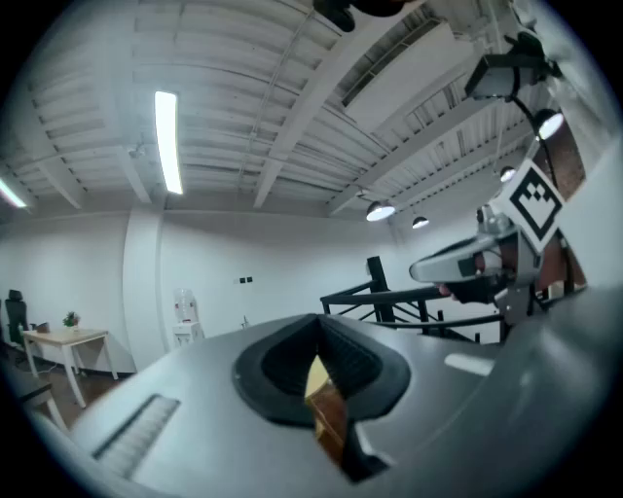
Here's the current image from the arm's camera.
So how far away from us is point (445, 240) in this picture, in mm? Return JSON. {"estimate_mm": 3891}
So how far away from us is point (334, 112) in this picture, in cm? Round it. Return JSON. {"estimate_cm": 128}
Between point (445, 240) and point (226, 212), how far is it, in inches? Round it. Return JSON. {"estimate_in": 243}
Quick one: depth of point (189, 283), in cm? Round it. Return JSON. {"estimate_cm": 165}
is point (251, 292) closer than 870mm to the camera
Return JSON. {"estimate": false}
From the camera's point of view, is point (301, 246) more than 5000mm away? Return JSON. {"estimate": false}
